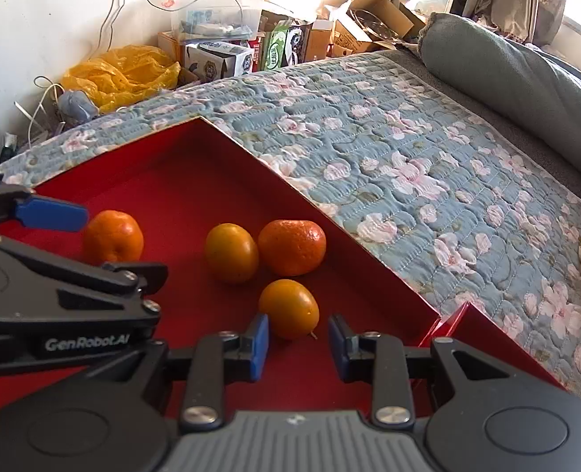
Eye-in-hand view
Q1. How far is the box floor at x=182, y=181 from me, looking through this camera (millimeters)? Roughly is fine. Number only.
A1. 249

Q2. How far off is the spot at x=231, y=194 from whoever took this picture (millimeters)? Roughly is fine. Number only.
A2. 247

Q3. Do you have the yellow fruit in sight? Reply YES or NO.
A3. YES

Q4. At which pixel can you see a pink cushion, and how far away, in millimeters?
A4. Not visible

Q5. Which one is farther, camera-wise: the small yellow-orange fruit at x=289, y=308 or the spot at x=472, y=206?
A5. spot at x=472, y=206

